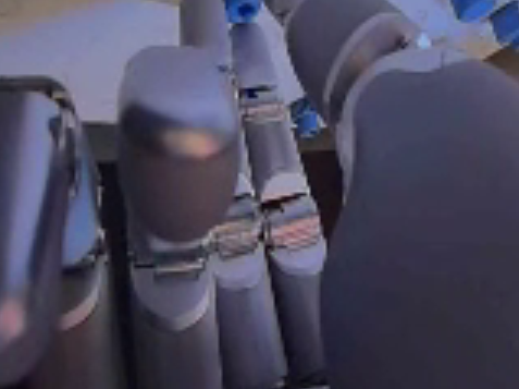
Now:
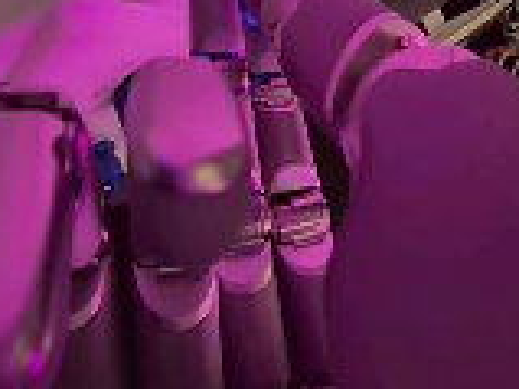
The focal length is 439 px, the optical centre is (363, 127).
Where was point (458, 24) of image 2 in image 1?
out of view
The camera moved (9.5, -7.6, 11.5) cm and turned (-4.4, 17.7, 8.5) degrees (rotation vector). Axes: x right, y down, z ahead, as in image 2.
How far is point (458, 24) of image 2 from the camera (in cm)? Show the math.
In image 1: out of view, so can't triangulate
Estimated depth ≈ 163.7 cm
